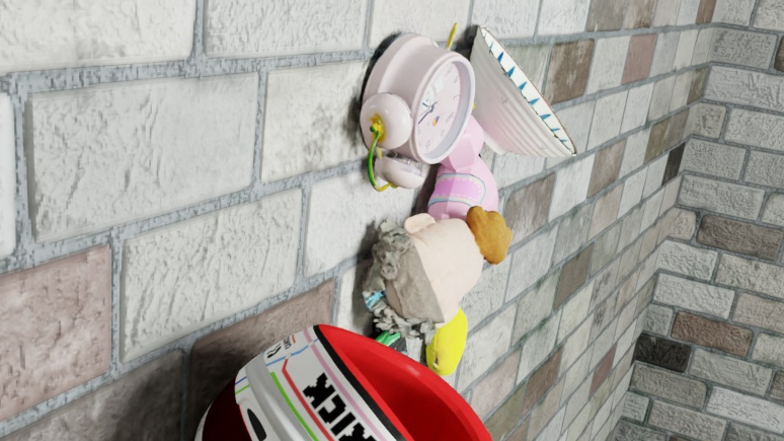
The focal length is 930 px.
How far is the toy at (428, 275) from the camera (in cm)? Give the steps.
Opposite edges: (371, 249), (508, 249)
Real size ≈ 14.0 cm
Size in pixels = 508 - 371 = 137 px
Depth = focal length × real size / size in pixels = 930 × 14.0 / 137 = 95.0 cm
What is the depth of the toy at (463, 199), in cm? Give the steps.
Opposite edges: (468, 118), (503, 261)
Real size ≈ 15.9 cm
Size in pixels = √((503 - 468)² + (261 - 118)²) = 147 px
Depth = focal length × real size / size in pixels = 930 × 15.9 / 147 = 100.6 cm
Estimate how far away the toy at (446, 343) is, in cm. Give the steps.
Opposite edges: (465, 314), (430, 370)
Real size ≈ 8.4 cm
Size in pixels = √((465 - 430)² + (370 - 314)²) = 66 px
Depth = focal length × real size / size in pixels = 930 × 8.4 / 66 = 118.4 cm
